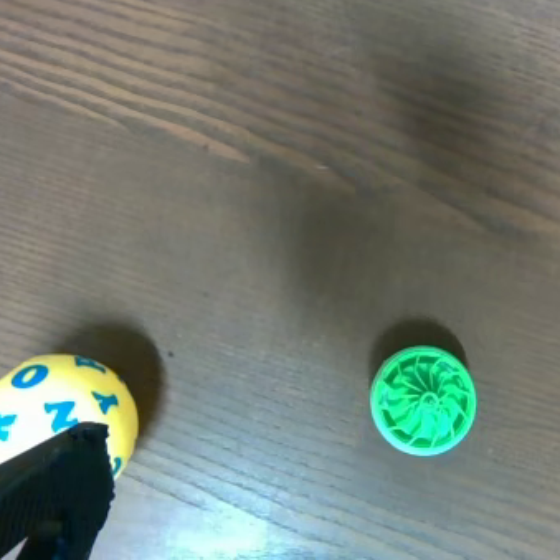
Operator: From the camera's view, is it false that the yellow ball is to the right of the gripper?
Robot: yes
Operator: Passing an item from the spot of the green disc to the spot of the yellow ball, which image direction does it move: right or left?
Robot: left
Operator: Relative to the green disc, is the camera's pointing error a rightward one?
Robot: no
